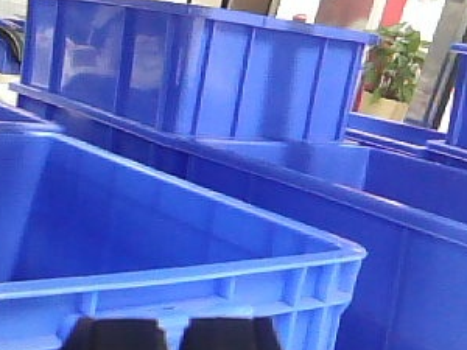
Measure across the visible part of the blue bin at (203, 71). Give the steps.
Actual size ≈ 49.2 cm
Endpoints: (26, 46), (352, 93)
Size in the image = √((352 - 26)² + (93 - 46)²) = 329 px
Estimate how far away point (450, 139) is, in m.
1.16
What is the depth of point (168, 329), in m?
0.41
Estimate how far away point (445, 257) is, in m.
0.60
